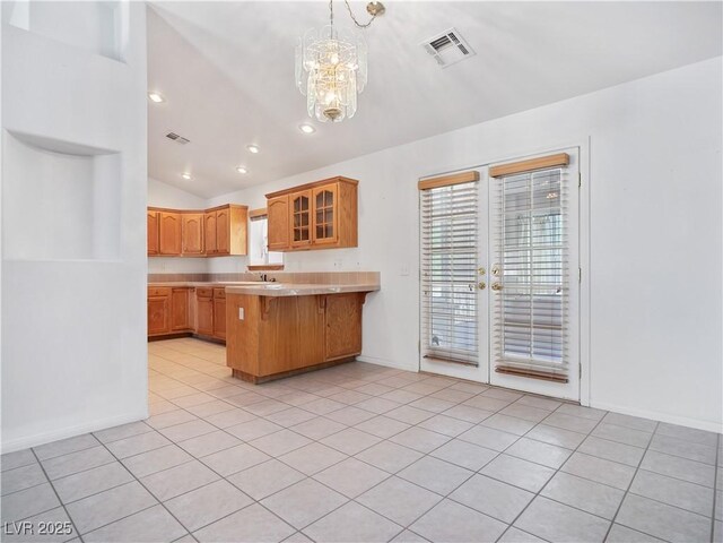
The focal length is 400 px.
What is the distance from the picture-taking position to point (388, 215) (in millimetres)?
4609

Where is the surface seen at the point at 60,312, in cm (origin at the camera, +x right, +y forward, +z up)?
(-200, 267, -27)

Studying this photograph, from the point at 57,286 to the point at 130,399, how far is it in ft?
3.09

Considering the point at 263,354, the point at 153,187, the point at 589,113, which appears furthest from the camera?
the point at 153,187

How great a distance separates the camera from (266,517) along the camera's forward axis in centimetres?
179

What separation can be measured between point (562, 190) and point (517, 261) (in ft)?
2.28

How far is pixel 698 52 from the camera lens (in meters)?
2.69

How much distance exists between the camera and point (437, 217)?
4.18 meters

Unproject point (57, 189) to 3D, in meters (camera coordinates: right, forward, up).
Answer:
(-2.20, 2.89, 0.59)

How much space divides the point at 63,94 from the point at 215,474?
8.65 ft

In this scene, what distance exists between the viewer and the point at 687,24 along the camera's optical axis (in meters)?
2.49

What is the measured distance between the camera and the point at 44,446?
2.54m

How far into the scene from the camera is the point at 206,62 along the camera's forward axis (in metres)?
3.63

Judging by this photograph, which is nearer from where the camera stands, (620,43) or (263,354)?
(620,43)

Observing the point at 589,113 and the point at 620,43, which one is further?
the point at 589,113

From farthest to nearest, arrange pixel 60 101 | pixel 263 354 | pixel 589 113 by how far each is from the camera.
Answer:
pixel 263 354 → pixel 589 113 → pixel 60 101

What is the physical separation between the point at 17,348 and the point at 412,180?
3625mm

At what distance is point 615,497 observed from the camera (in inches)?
77.1

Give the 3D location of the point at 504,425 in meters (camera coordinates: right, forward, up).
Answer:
(1.02, 2.86, -1.10)

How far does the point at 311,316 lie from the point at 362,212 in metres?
1.43

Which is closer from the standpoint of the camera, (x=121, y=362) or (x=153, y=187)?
(x=121, y=362)

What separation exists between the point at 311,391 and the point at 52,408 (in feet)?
6.24

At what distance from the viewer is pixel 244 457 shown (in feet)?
7.80
